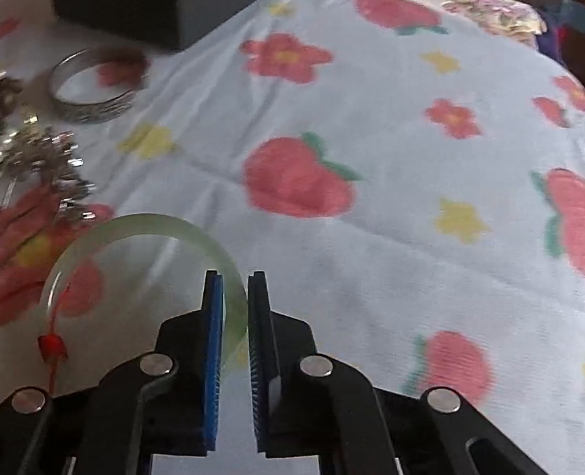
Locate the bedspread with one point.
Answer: (404, 108)
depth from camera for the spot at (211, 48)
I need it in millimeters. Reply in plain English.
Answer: The distance between the lens and the spot at (211, 48) is 233 mm.
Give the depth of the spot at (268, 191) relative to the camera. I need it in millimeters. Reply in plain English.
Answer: From the lens, the spot at (268, 191) is about 175 mm away.
